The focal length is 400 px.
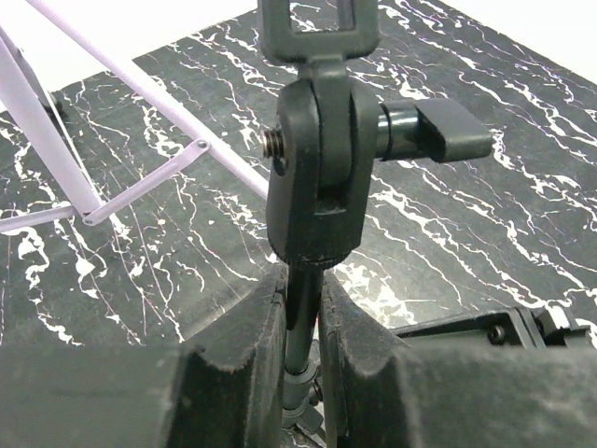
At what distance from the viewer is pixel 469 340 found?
178 mm

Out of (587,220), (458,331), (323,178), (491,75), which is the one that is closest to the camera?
(323,178)

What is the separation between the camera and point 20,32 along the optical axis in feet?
1.528

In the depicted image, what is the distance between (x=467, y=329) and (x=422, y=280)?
20.6 centimetres

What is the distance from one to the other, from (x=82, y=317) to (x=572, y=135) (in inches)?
23.35

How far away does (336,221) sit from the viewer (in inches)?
3.57

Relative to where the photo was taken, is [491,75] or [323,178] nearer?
[323,178]

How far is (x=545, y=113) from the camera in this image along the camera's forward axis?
20.84 inches

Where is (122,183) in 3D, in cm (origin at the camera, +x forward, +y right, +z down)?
(42.9, -18.5, -4.3)

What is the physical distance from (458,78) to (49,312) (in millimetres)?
562

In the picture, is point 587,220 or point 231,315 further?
point 587,220

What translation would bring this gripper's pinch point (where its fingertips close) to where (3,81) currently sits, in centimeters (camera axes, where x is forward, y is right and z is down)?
(9.5, -17.8, -10.4)

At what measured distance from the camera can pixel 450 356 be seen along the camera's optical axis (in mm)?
33

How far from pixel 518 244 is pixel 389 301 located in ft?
0.518

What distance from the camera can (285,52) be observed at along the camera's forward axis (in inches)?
3.07

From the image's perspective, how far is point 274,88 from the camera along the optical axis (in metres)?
0.530

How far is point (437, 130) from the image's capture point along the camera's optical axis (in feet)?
0.267

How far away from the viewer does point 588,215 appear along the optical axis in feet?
1.424

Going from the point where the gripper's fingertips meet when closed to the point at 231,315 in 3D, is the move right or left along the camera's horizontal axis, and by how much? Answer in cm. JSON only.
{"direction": "left", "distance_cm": 1.8}

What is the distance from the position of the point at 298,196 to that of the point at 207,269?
30.7 centimetres

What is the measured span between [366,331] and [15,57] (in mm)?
390

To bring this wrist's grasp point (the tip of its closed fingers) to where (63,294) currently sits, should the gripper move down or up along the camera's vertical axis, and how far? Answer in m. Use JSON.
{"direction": "down", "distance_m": 0.043}

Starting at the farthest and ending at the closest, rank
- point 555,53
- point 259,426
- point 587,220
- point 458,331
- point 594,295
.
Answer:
1. point 555,53
2. point 587,220
3. point 594,295
4. point 458,331
5. point 259,426

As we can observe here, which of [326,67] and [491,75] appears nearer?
[326,67]

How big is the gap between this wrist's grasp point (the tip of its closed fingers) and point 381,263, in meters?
0.252

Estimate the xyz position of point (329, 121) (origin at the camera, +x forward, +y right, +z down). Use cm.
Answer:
(7.8, 0.6, -2.0)

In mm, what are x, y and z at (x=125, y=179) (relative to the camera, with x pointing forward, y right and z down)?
(433, -183, -47)
